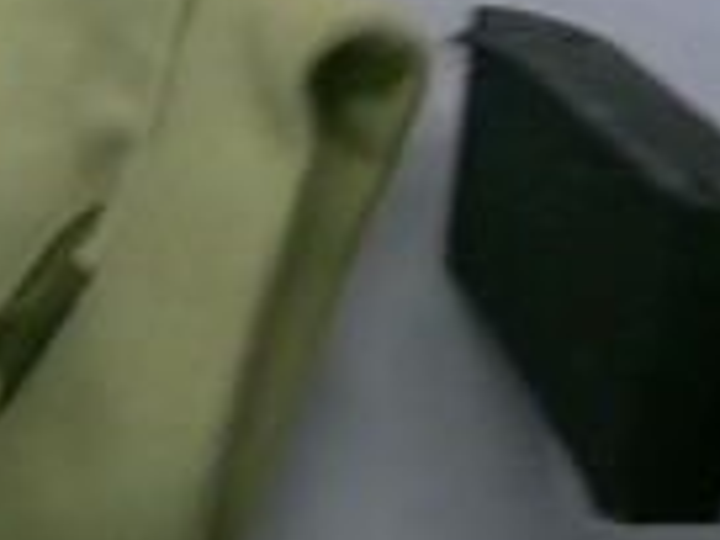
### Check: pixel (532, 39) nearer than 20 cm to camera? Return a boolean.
true

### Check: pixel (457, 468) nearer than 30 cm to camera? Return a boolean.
true

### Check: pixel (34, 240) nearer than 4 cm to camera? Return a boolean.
false

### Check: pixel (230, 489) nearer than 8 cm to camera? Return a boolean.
false

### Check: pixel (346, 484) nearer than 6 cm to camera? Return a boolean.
false

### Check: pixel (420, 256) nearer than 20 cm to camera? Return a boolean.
true

